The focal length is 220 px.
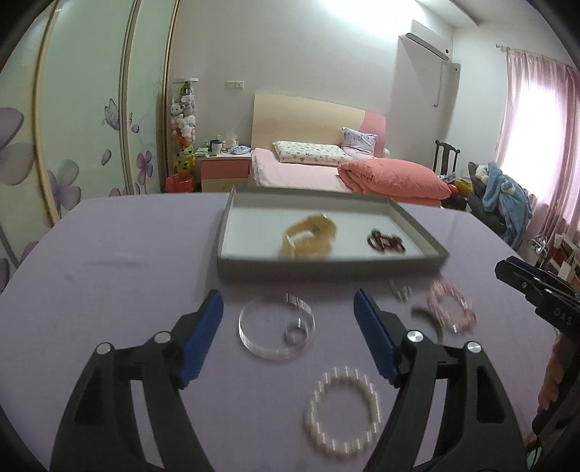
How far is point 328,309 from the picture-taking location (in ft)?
0.722

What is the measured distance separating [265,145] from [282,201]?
6.112 ft

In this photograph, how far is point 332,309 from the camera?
0.220 m

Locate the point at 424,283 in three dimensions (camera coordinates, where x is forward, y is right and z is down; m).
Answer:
(0.265, 0.189, 0.065)

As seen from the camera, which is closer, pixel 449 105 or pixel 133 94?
pixel 133 94

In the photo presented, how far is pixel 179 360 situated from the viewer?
6.3 centimetres

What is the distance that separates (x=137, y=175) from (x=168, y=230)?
143.7 cm

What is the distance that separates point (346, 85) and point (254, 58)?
991 mm

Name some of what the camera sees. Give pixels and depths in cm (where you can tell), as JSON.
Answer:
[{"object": "clear bangle", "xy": [277, 327]}, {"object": "dark red bead bracelet", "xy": [386, 241]}, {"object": "pink bed", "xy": [326, 174], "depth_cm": 162.9}, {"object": "small ring", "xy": [295, 332]}, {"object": "white pearl bracelet", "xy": [343, 410]}, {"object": "pink bead bracelet", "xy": [451, 307]}]

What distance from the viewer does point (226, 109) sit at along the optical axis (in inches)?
72.35

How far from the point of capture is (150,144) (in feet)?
4.856

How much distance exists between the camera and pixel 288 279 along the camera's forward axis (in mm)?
245

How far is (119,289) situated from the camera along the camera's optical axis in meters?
0.194

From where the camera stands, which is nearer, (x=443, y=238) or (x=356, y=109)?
(x=443, y=238)

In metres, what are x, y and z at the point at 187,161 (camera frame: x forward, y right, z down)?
(1.823, -0.940, -0.696)

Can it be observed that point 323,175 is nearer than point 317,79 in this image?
Yes

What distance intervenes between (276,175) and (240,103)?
3.349ft

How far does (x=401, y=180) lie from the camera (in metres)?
1.194
